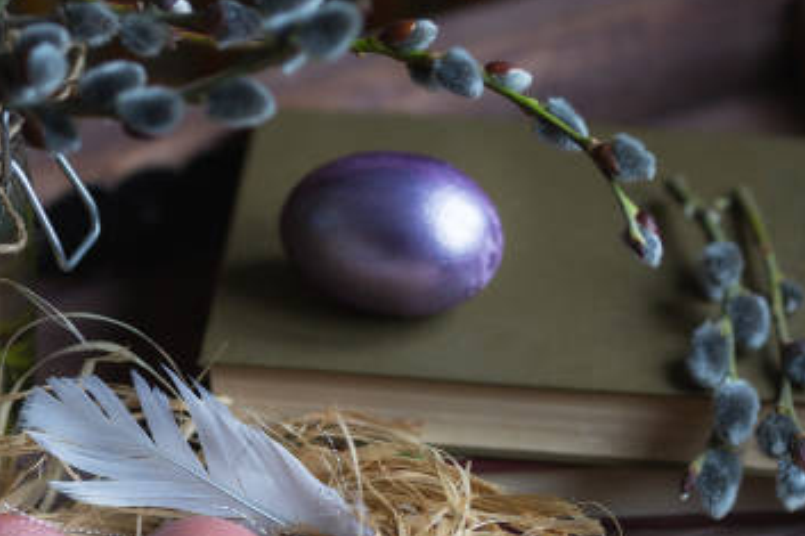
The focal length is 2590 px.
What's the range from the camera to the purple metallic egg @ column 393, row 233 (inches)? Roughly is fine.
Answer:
28 in
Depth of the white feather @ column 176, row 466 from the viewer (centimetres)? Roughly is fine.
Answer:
66 cm
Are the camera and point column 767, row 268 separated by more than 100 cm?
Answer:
no
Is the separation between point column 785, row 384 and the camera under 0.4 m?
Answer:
no
